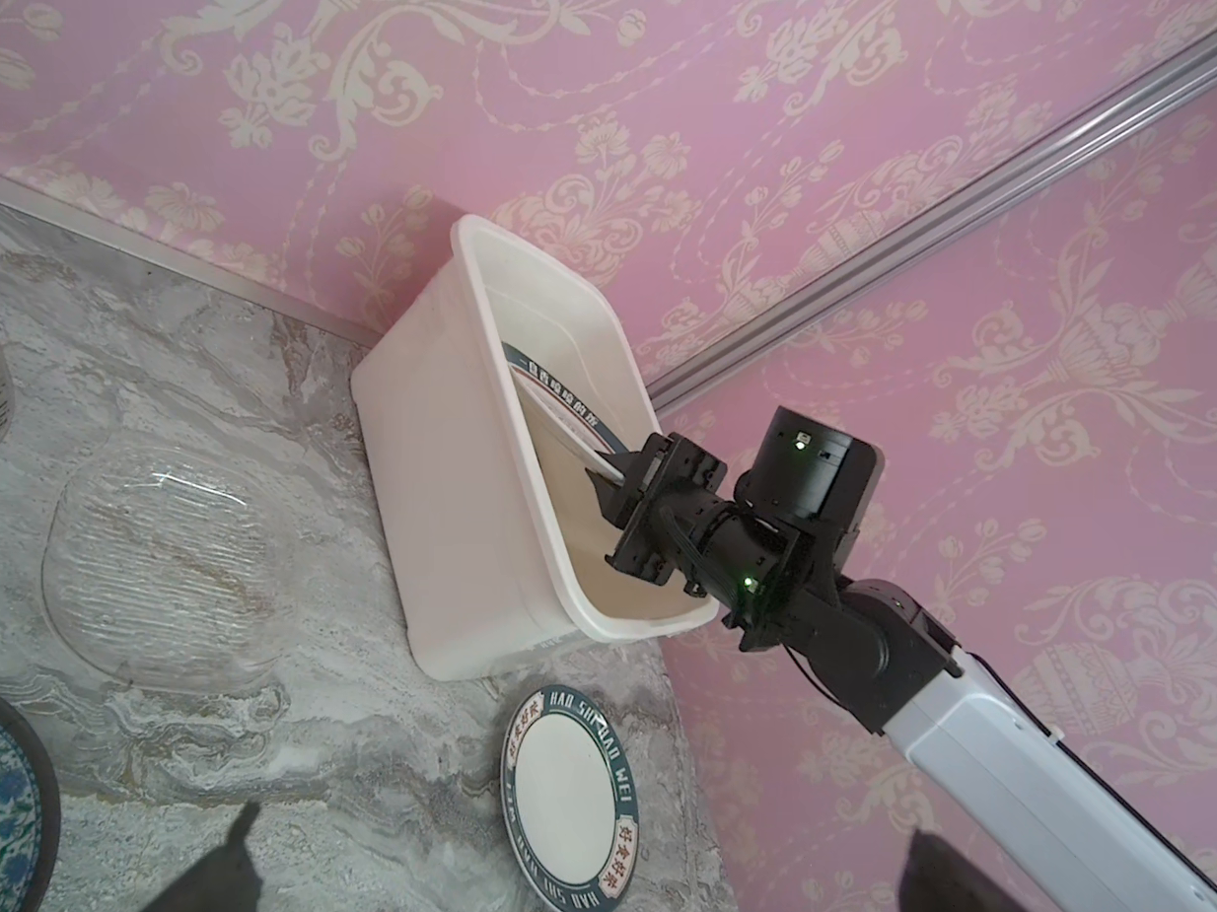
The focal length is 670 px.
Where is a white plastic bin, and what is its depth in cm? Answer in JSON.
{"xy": [498, 535], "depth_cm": 47.0}
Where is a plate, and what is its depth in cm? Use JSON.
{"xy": [570, 803], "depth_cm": 59.2}
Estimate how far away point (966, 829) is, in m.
0.677
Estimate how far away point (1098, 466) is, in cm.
65.8
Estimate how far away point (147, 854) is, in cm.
34.2
